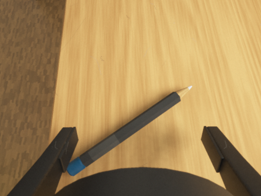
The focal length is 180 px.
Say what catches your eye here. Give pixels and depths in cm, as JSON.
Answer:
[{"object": "pencil", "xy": [124, 132], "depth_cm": 12.2}]

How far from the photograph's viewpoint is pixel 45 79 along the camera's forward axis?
104.0cm

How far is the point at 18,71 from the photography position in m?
1.068

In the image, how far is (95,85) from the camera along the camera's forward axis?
146 mm

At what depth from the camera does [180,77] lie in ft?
0.478

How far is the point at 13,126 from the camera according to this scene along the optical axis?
3.082 ft

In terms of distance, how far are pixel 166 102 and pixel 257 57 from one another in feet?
0.296

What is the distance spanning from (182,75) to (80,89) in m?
0.084

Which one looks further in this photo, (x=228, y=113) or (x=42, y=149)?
(x=42, y=149)

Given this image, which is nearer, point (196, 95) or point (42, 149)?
point (196, 95)

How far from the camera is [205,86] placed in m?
0.142

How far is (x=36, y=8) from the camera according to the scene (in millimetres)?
1257

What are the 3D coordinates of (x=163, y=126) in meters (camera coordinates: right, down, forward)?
(0.024, 0.021, 0.131)

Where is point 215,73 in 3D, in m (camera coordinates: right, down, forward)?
(0.069, -0.020, 0.146)

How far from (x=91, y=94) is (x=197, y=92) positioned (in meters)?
0.083

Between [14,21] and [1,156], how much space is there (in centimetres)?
86.6

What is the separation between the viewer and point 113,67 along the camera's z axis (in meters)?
0.152
